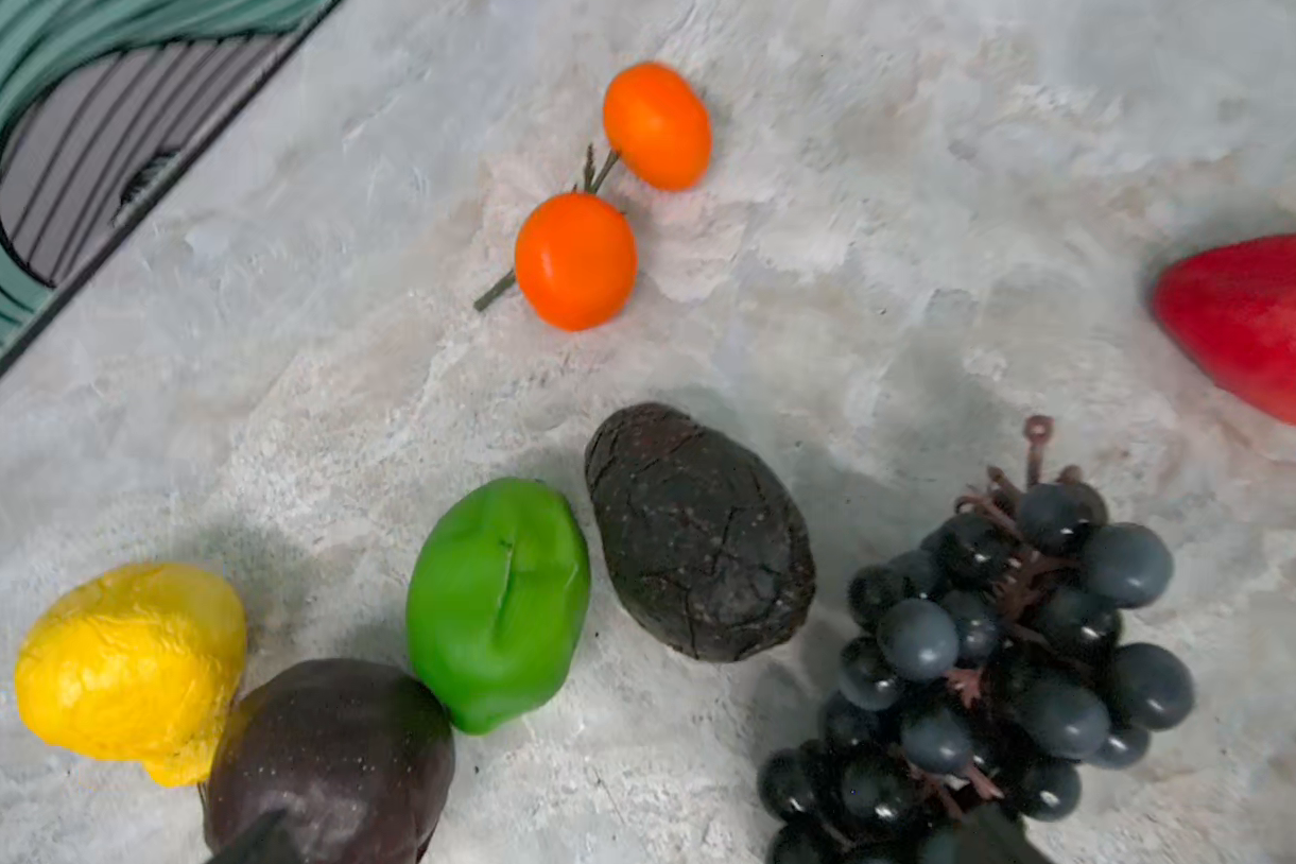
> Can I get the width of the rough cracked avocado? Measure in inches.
2.2 in.
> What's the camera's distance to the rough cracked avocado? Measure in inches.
7.3 in.
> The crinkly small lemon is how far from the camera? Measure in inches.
7.2 in.
